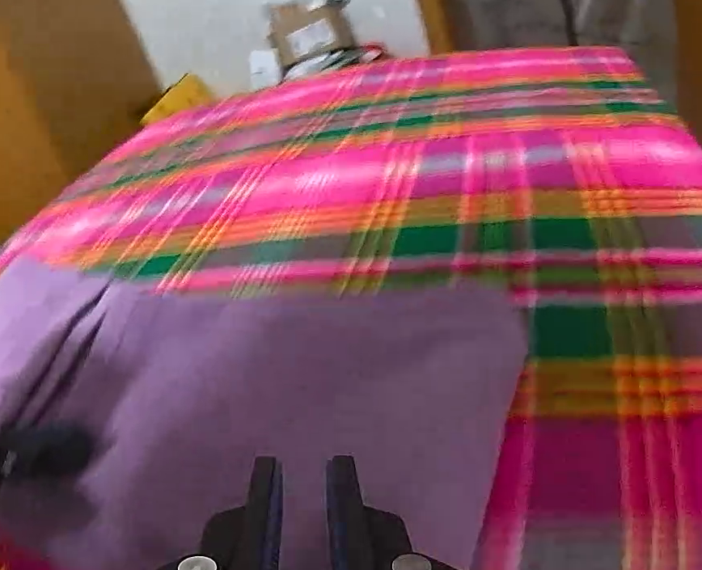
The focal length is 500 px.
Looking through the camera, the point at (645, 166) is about 0.290m away.
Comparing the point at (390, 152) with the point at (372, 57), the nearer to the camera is the point at (390, 152).
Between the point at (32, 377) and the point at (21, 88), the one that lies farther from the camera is the point at (21, 88).
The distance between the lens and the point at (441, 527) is 0.144m.
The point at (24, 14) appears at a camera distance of 1.050m.
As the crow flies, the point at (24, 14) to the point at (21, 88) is 0.244m.
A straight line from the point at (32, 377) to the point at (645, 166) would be 0.408m long.
